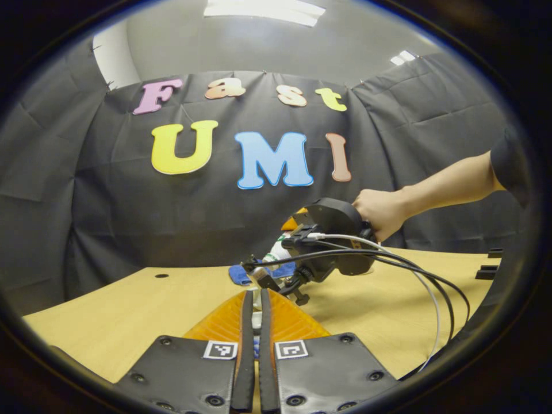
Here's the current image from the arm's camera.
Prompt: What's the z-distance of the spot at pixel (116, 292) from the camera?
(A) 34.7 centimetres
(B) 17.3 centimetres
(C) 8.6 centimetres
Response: A

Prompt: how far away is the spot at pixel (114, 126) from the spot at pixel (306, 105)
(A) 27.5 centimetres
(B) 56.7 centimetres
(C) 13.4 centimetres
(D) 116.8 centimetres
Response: D

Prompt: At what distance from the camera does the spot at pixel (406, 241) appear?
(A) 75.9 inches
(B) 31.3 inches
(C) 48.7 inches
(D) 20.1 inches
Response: B

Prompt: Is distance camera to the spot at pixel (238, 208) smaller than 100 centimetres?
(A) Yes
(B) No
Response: A

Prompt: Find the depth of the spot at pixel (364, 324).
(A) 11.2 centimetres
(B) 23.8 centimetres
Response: B

